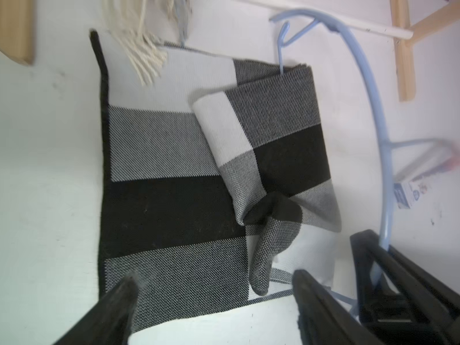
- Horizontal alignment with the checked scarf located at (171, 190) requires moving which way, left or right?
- Left.
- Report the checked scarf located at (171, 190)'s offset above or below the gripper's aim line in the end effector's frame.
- 0.031 m down.
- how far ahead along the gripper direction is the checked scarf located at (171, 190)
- 0.125 m.
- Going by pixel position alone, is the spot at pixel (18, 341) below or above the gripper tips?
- Below.
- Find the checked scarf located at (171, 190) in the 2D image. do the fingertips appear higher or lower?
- Lower.
